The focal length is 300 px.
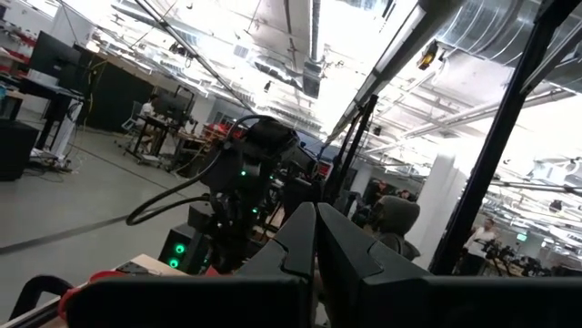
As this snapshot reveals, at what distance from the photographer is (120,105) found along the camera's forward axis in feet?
19.314

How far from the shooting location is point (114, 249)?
2618mm

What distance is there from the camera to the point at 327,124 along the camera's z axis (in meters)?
5.800

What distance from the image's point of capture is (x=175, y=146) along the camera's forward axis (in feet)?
20.410

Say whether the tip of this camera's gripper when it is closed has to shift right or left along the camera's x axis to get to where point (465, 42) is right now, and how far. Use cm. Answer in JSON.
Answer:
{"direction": "right", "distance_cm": 139.2}

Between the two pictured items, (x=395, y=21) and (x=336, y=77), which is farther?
(x=336, y=77)

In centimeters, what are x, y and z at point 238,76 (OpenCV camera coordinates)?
(-108.6, -181.5, 590.6)

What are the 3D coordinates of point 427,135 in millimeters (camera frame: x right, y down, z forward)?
(2476, -575, 5387)

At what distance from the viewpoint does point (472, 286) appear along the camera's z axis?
0.035 m

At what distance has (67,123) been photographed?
3936 millimetres

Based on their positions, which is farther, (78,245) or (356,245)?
(78,245)

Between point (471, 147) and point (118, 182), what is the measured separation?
216.53 inches

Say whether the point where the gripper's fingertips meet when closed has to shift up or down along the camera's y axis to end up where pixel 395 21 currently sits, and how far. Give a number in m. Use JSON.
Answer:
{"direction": "up", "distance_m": 1.247}

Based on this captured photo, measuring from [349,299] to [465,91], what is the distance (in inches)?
186.77

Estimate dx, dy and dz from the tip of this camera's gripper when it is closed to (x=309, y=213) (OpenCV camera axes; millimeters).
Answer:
(-5, -4, -18)

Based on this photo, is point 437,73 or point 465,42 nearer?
point 465,42

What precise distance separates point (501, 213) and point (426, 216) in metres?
1.552

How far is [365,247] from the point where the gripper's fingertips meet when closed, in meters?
0.041

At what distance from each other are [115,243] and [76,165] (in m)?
2.370

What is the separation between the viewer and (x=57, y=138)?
12.874ft

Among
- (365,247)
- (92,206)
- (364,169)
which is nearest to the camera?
(365,247)

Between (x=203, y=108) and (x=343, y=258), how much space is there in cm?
638.2

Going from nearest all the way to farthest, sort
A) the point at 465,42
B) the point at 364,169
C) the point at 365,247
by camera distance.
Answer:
the point at 365,247
the point at 465,42
the point at 364,169

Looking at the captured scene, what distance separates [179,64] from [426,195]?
520.3 centimetres

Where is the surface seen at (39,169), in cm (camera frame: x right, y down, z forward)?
(-309.3, 3.9, 356.0)

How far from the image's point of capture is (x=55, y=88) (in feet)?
11.542

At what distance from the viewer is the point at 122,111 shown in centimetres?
592.0
